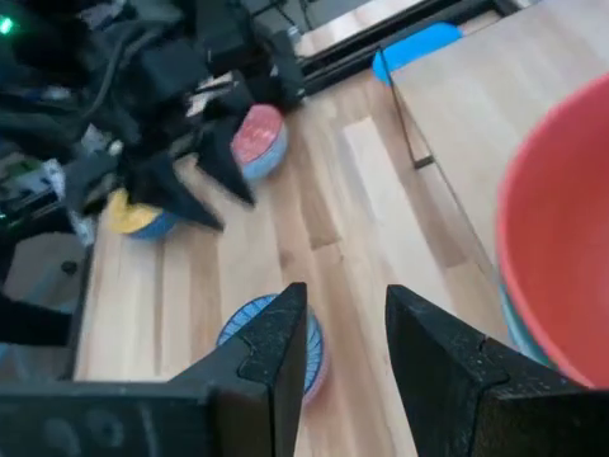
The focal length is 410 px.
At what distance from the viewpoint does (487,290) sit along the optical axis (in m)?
0.413

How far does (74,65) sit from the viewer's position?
0.308 meters

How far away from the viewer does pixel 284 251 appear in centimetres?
54.0

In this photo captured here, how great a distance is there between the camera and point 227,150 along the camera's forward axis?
0.373m

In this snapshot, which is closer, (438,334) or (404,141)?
(438,334)

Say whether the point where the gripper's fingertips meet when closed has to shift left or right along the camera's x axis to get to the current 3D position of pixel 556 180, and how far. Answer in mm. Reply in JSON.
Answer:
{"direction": "right", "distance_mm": 95}

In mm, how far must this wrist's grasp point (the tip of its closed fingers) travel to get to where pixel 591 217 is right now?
145

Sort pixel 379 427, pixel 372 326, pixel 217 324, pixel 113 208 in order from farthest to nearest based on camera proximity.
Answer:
pixel 113 208
pixel 217 324
pixel 372 326
pixel 379 427

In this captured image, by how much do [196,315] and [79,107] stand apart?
11.97 inches

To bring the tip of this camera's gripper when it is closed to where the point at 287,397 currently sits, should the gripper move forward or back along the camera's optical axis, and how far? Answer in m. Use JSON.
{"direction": "back", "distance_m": 0.039}

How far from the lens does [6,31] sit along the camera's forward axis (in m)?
0.261

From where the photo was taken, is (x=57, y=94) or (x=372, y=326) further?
(x=372, y=326)

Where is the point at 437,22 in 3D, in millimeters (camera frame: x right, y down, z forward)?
(208, -323, 639)

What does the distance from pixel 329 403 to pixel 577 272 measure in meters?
0.296

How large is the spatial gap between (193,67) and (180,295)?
34.7cm

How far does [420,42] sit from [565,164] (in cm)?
48.0

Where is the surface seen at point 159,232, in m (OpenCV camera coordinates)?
(-0.219, 0.007, 0.623)

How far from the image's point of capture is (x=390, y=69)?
1.882 feet

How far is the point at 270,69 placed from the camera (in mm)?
676

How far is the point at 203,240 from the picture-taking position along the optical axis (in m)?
0.612

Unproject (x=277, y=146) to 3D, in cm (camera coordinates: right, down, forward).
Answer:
(-3.9, -11.6, 58.8)

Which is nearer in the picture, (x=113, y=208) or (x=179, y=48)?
(x=179, y=48)

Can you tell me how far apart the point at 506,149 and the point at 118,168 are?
0.292 metres

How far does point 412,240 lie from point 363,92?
29.0 centimetres

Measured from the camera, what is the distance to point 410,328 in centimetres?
8.2

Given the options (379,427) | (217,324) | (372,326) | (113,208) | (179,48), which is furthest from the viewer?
(113,208)

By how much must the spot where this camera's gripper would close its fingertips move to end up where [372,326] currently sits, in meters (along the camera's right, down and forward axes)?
(0.061, 0.086, 0.330)
